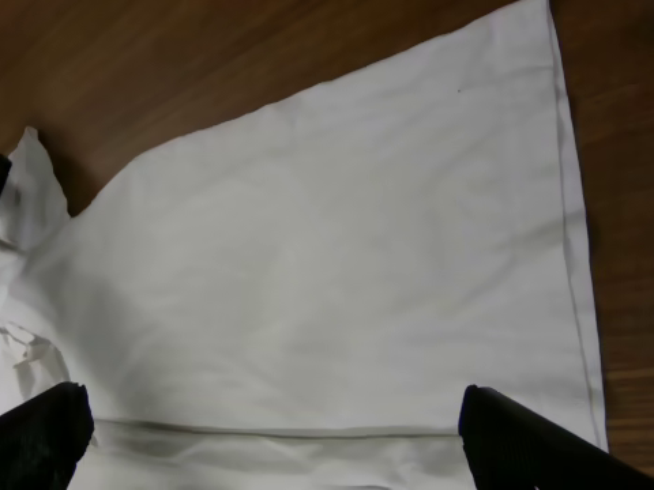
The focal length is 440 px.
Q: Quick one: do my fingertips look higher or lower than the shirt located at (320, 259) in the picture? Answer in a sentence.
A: In the picture, the fingertips appear lower than the shirt located at (320, 259).
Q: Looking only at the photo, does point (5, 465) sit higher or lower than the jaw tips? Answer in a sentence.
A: Point (5, 465) is lower in the photo.
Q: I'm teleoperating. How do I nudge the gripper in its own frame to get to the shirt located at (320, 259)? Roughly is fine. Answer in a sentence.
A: It's 31 mm to the right, 68 mm down and 208 mm forward in the gripper's frame.
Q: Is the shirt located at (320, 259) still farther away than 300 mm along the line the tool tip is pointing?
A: no
